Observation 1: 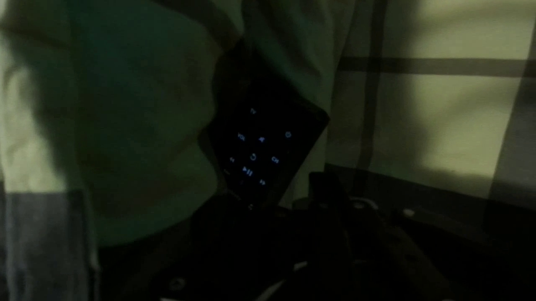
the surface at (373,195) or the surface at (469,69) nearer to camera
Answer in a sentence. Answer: The surface at (469,69) is closest.
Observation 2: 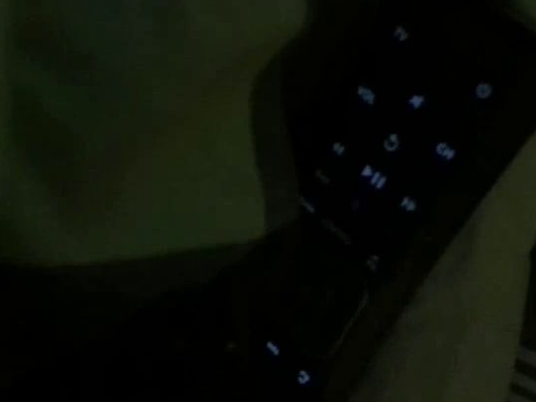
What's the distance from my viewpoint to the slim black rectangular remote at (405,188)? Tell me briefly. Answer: Depth: 21.1 cm.
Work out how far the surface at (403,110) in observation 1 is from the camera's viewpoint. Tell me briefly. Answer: 20.8 cm, roughly.
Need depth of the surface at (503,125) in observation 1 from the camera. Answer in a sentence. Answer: It's roughly 17.3 cm from the lens.
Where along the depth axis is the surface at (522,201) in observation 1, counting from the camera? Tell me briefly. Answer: Somewhere near 17.4 cm.
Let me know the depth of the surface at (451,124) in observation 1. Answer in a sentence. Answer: It's about 19.1 cm away.
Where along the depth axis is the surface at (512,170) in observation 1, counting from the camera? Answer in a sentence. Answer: The depth is 17.4 cm.
